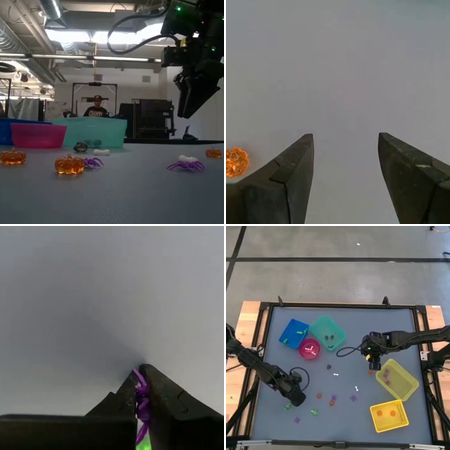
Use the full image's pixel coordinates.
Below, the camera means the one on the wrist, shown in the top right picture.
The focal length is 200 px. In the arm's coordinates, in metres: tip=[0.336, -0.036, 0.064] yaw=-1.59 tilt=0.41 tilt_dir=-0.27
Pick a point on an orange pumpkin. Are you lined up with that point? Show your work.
Orange pumpkin: at (233, 162)
Where the gripper would land: (330, 135)
Gap right in the picture: about -0.079 m
Gap up in the picture: about -0.021 m
Picture right, in the arm's axes = (cos(yaw), sin(yaw)) = (cos(-1.59), sin(-1.59)) = (-0.019, -1.000)
Picture up, in the arm's axes = (-sin(yaw), cos(yaw)) = (1.000, -0.019)
Move = gap right * picture right + gap up * picture up = -0.079 * (-0.019, -1.000) + (-0.021) * (1.000, -0.019) = (-0.019, 0.079) m
New position = tip + move = (0.336, -0.036) + (-0.019, 0.079) = (0.317, 0.043) m
Length of the move = sqrt((-0.019)^2 + 0.079^2) = 0.081 m
Lined up (within 0.02 m)? 0.081 >= 0.02, so no
